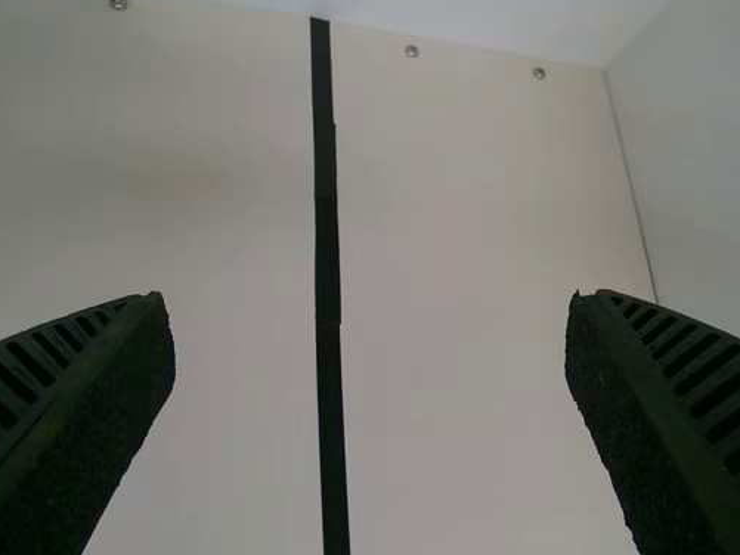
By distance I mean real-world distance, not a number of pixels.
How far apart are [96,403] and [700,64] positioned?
1.831ft

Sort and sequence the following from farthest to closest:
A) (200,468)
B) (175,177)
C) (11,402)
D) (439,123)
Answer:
(439,123) → (175,177) → (200,468) → (11,402)

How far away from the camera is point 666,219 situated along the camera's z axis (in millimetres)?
524

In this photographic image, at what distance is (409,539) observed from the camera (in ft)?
1.307

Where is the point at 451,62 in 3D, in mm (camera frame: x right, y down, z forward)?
(80, -210, 561)

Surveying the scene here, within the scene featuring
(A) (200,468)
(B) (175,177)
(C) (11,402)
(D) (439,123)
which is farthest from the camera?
(D) (439,123)

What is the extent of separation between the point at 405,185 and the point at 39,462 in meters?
0.443

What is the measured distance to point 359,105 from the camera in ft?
1.692

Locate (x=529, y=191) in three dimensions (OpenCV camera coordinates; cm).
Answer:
(14.9, -8.0, 53.1)

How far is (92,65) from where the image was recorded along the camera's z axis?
466 mm

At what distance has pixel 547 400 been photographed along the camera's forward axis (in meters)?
0.461

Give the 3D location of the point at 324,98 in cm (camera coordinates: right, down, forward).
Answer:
(-4.0, -15.7, 50.9)

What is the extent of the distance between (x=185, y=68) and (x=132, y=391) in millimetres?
443

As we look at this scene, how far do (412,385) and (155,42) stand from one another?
350mm

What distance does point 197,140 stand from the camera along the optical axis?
46.5cm

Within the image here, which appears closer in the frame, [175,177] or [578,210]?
[175,177]

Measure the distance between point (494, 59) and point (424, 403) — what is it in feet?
1.168

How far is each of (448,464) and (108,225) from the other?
29.9 centimetres

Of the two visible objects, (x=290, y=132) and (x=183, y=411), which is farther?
(x=290, y=132)

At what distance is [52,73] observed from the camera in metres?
0.455

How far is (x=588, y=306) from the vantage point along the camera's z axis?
10.5 cm

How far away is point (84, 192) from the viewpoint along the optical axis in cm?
43.0
